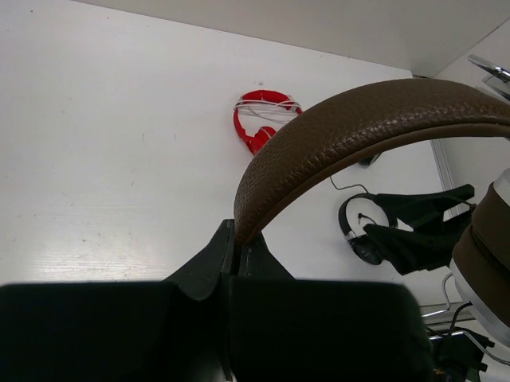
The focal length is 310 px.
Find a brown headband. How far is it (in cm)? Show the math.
Location: (370, 119)
Opposite edges: (237, 191), (480, 92)
Span in pixels = sqrt((480 - 237)**2 + (191 - 92)**2) = 262 px
Physical span ~ 8.5 cm
Depth = focal length * physical span / span in pixels = 310 * 8.5 / 262 = 10.1 cm
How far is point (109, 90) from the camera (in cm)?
64.4
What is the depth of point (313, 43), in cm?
85.2
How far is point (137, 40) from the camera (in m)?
0.703
